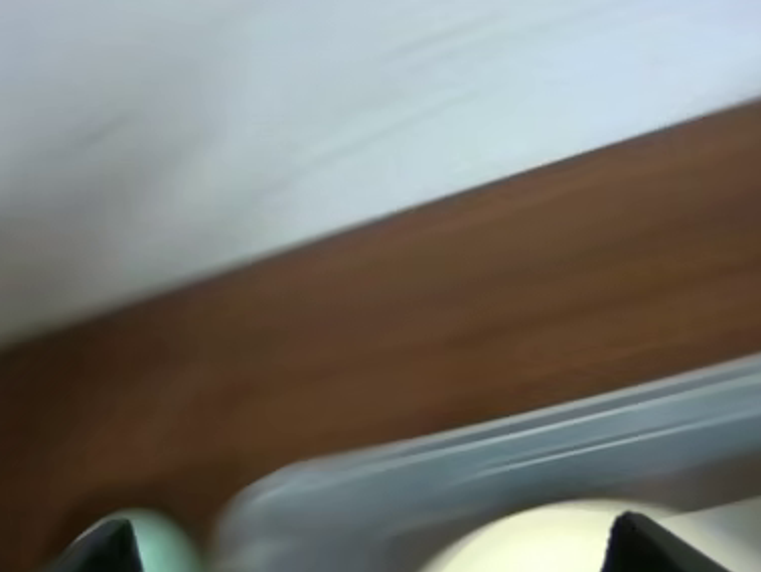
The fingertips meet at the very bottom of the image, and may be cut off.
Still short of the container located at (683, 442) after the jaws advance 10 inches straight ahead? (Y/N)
N.
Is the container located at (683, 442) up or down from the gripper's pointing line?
Down.
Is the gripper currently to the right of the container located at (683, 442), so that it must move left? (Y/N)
N.
